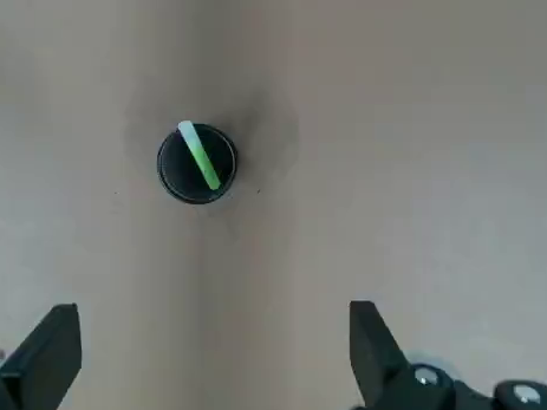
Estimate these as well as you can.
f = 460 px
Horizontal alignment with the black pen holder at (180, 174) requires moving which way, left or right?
left
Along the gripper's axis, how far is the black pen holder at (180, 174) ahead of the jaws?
14.3 inches
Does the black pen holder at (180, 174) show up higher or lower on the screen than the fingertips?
higher
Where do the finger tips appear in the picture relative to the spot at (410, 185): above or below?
below
